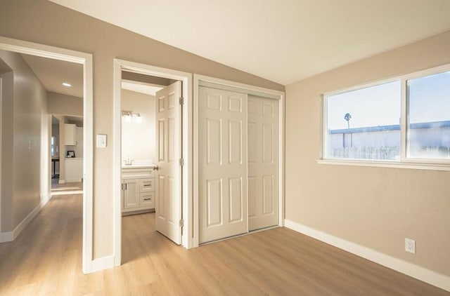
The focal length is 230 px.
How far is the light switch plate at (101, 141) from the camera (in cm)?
241.2
